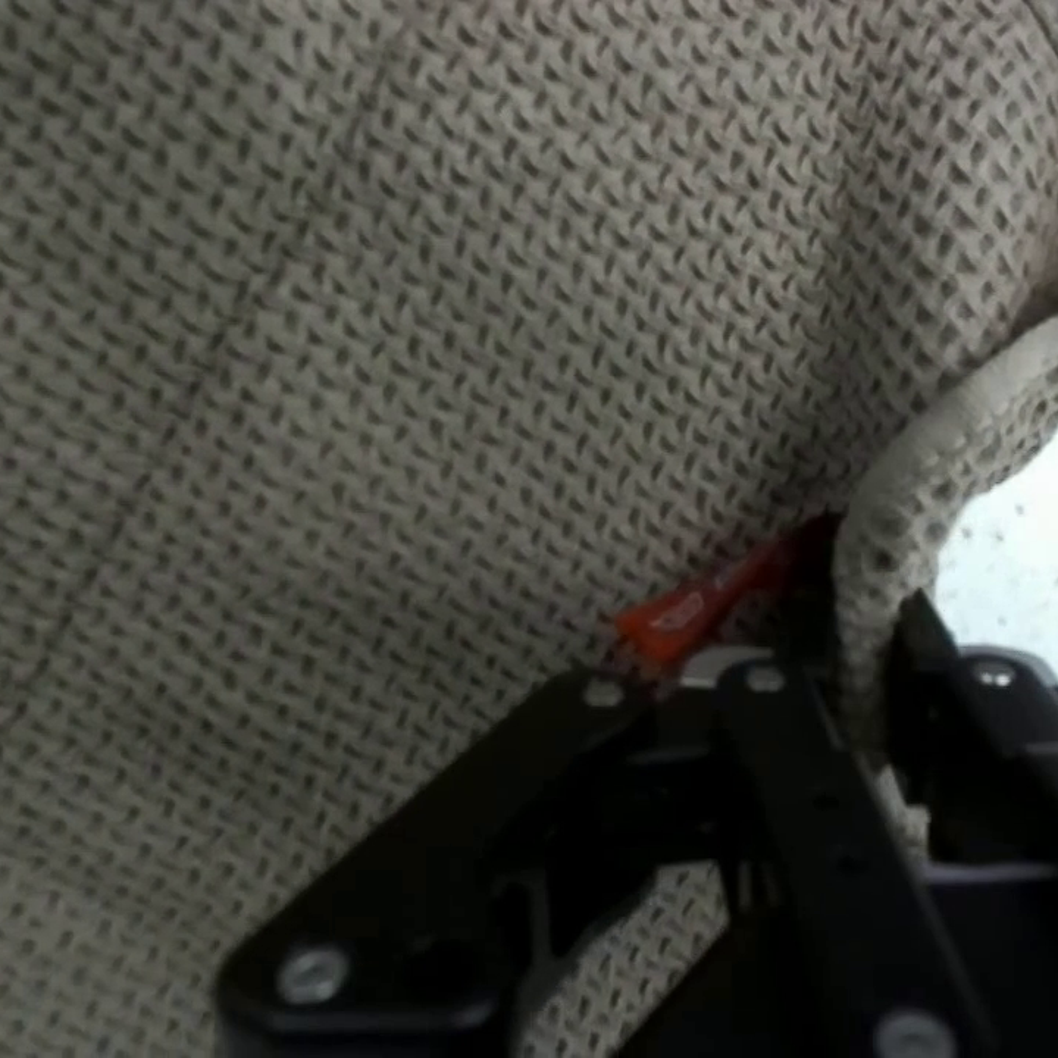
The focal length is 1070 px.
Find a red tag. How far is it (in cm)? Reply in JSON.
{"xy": [667, 626], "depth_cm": 16.8}
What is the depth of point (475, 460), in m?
0.163
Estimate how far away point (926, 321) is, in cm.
15.6
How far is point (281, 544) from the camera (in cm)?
16.2
